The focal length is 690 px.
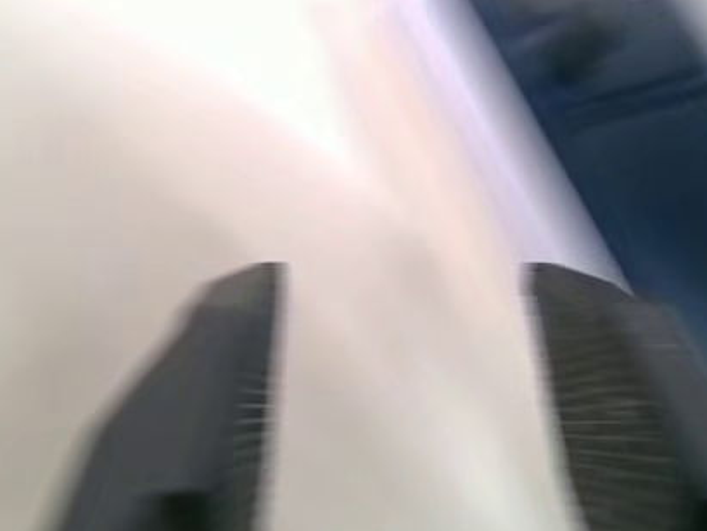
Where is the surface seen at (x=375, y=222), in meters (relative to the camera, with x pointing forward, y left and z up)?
(0.154, -0.005, 0.010)

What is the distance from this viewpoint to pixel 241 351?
0.08 metres

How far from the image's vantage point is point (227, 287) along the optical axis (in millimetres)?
91

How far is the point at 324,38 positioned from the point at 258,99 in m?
0.03

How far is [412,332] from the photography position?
0.14 meters

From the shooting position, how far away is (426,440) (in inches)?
4.97

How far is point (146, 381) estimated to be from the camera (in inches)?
2.87

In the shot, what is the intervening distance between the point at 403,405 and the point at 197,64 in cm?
9.0

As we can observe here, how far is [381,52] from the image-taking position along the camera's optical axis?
6.84 inches

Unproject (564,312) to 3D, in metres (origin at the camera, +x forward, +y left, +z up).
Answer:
(0.090, -0.028, -0.006)

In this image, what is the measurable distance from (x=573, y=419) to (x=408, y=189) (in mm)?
85

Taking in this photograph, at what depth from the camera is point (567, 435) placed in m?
0.09

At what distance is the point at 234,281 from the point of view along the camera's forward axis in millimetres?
95

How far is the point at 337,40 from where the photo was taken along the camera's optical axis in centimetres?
17.1

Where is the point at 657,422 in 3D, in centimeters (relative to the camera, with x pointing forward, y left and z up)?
(6.6, -2.9, -1.5)
